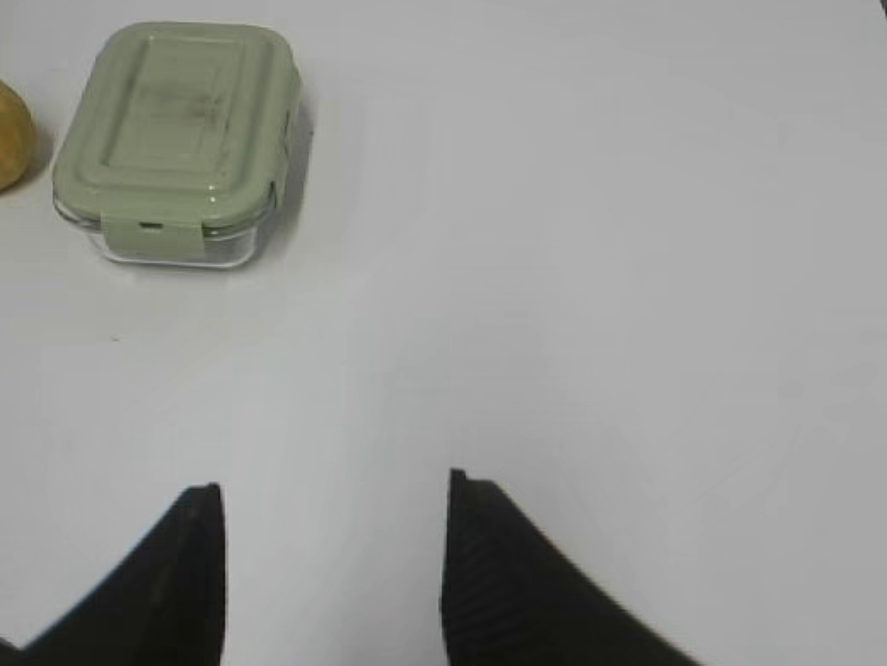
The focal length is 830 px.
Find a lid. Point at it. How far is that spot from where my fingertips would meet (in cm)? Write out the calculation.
Where the fingertips would meet: pixel (337, 544), depth ≈ 12.1 cm
Lid: pixel (173, 156), depth ≈ 38.9 cm
Ahead = object depth - fingertip depth = 38.9 - 12.1 = 26.8 cm
Right of the fingertips ≈ -7.9 cm
Down from the fingertips ≈ -12.4 cm
Straight-line distance = √(ahead² + right² + down²) = √(26.8² + (-7.9)² + (-12.4)²) = 30.6 cm
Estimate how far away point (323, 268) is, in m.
0.430
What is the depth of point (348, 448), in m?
0.373
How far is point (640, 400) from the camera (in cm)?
38.7
